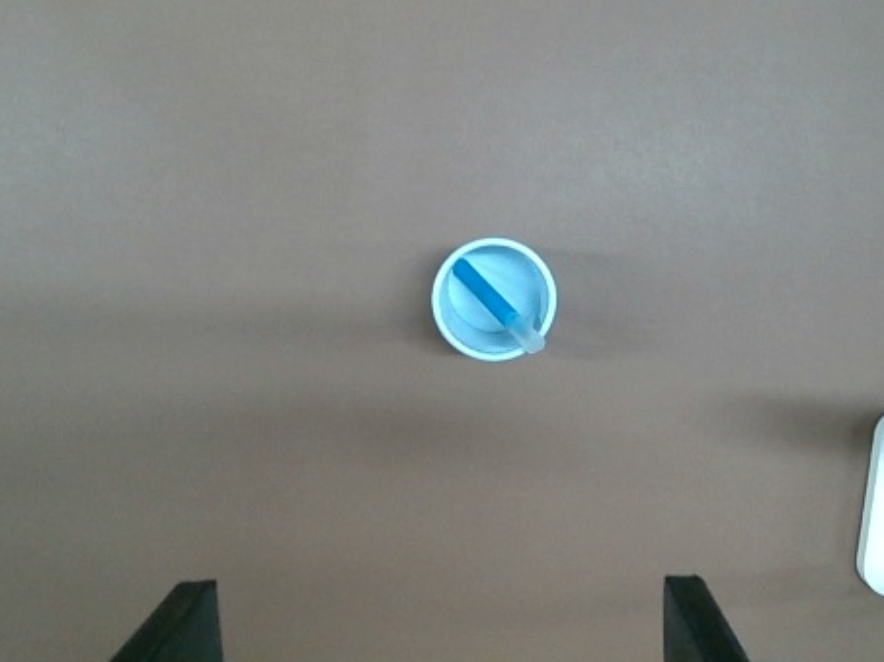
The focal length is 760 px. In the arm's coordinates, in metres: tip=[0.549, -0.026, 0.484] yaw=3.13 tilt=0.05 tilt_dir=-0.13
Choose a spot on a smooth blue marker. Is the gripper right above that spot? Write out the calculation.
Smooth blue marker: at (520, 327)
Spot straight below the gripper: (501, 335)
Gap right in the picture ≈ 0.014 m
Gap up in the picture ≈ 0.009 m
Picture right, in the arm's axes = (cos(yaw), sin(yaw)) = (cos(3.13), sin(3.13)) = (-1.000, 0.012)
Picture up, in the arm's axes = (-sin(yaw), cos(yaw)) = (-0.012, -1.000)
Move = gap right × picture right + gap up × picture up = 0.014 × (-1.000, 0.012) + 0.009 × (-0.012, -1.000) = (-0.014, -0.009) m
Goal = tip + move = (0.549, -0.026) + (-0.014, -0.009) = (0.535, -0.035) m
Length of the move = √((-0.014)² + (-0.009)²) = 0.017 m
Lined up (within 0.02 m)? 0.017 < 0.02, so yes
